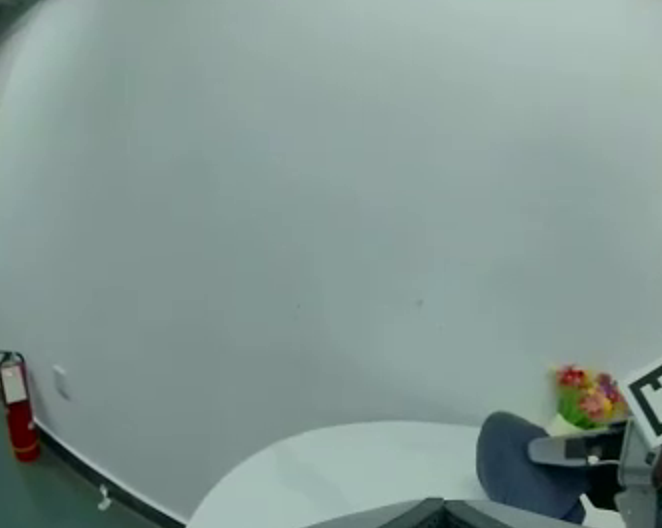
The point at x=387, y=251 — depth? Use m. Round it. Leave out the unit.

0.60

Check which of the point at x=257, y=223 and the point at x=601, y=465 is farther from the camera.

point at x=257, y=223

The point at x=265, y=283 vs the point at x=363, y=479, which is nearer the lens?

point at x=363, y=479

